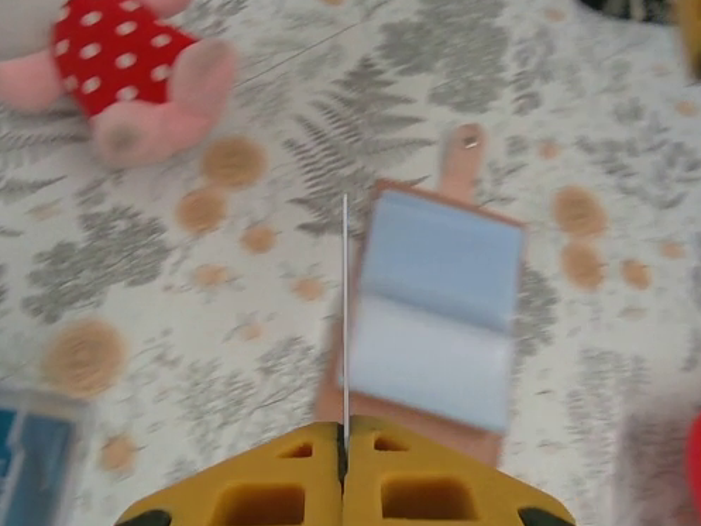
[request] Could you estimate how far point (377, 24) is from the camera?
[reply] 0.43m
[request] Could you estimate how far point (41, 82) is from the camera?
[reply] 0.31m
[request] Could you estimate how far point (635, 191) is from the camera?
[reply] 0.41m
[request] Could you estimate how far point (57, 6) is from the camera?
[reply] 0.30m
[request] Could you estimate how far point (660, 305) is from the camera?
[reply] 0.37m
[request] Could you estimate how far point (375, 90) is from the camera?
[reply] 0.40m
